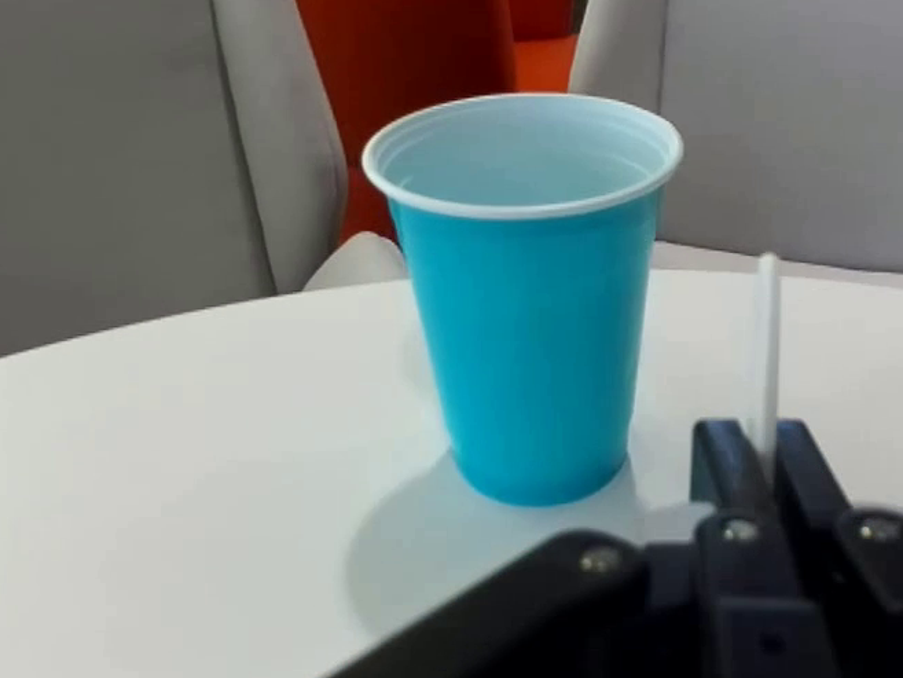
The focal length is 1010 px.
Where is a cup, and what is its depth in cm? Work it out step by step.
Position in the image: (522, 176)
Edge pixels: (503, 95), (619, 466)
Apparent size = sqrt((619 - 503)^2 + (466 - 95)^2) = 389 px
True size: about 13.2 cm
Depth = focal length * true size / apparent size = 1010 * 13.2 / 389 = 34.3 cm
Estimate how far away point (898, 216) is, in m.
1.125
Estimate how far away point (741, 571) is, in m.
0.119
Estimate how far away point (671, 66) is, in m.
1.123
